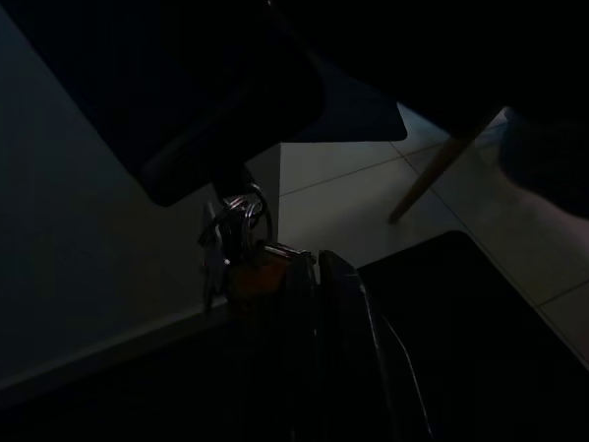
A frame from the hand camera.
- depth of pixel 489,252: 1048 mm
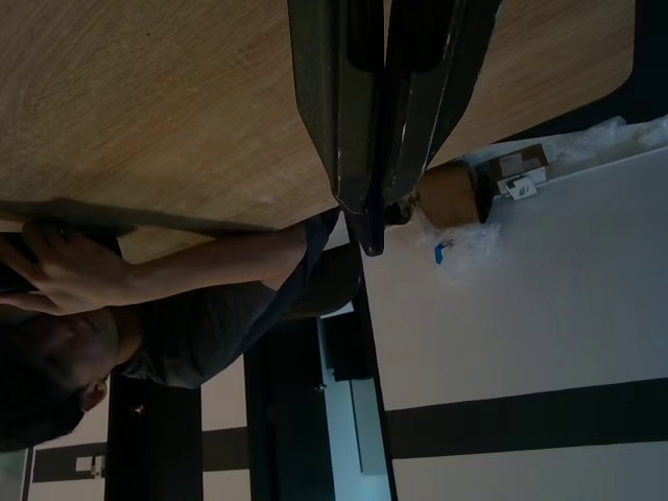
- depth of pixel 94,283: 477 mm
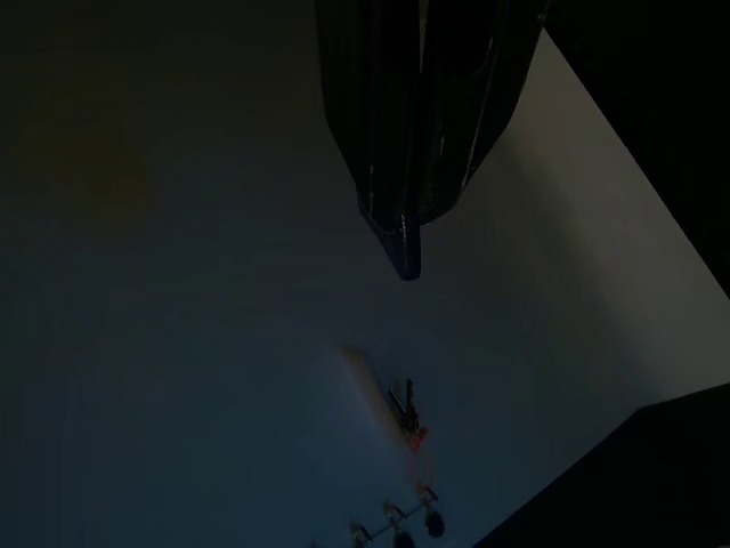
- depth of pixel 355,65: 69 mm
